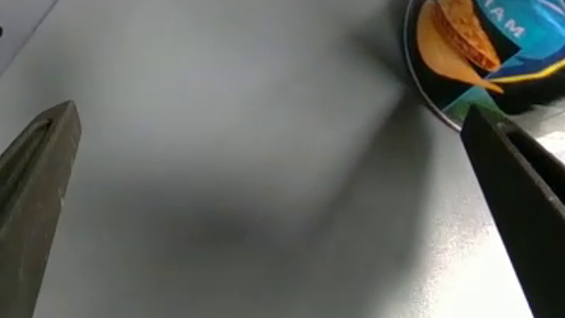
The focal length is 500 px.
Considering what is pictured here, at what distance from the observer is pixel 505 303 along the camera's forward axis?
0.14 metres

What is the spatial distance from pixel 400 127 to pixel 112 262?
97 mm

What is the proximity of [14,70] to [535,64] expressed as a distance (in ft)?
0.50

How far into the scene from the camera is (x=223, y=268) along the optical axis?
149mm

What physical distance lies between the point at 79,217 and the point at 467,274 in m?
0.12

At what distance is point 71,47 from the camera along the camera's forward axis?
16.1cm

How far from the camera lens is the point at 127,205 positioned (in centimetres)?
15.3

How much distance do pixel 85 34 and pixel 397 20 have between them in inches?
4.02

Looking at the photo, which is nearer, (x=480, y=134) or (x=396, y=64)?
(x=480, y=134)

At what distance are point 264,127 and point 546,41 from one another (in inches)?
3.15

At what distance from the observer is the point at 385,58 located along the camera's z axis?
0.15 metres

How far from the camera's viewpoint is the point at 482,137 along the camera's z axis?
0.408 feet

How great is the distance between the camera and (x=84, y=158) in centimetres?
15.6

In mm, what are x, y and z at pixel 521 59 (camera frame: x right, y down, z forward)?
(50, -21, 108)

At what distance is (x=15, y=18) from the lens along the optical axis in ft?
0.51

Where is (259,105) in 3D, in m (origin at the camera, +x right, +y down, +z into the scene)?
(-0.007, -0.017, 0.156)

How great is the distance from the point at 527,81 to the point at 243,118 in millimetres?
79

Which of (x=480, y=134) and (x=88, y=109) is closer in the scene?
(x=480, y=134)

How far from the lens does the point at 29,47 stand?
162 millimetres

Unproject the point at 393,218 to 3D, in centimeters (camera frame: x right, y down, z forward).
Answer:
(3.2, 1.7, 14.9)
